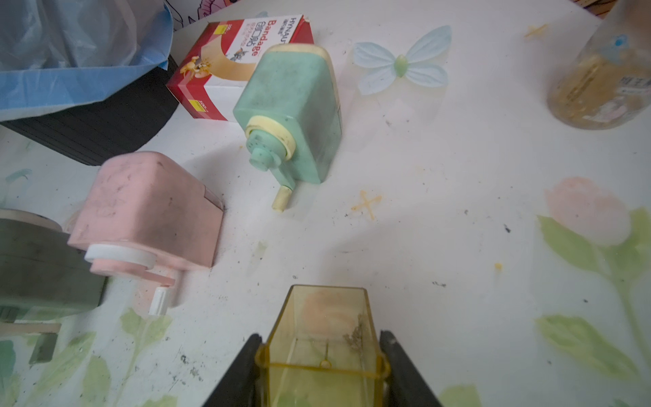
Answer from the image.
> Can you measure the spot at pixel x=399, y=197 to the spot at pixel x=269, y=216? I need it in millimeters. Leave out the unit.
111
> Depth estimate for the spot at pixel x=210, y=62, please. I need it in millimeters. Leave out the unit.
238
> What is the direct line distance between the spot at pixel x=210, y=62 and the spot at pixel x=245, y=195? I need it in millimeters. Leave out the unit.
141
